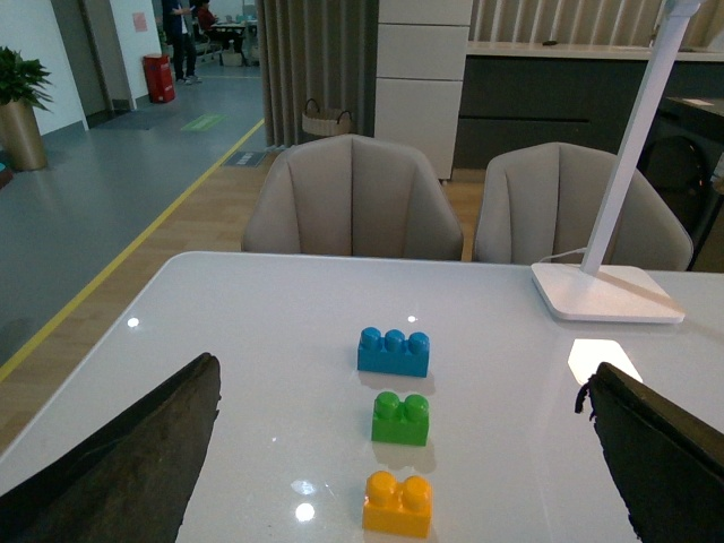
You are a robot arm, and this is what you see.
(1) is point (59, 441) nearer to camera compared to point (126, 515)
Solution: no
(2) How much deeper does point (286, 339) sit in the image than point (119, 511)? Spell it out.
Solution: sixty-one centimetres
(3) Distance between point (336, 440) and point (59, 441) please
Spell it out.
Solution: thirty-two centimetres
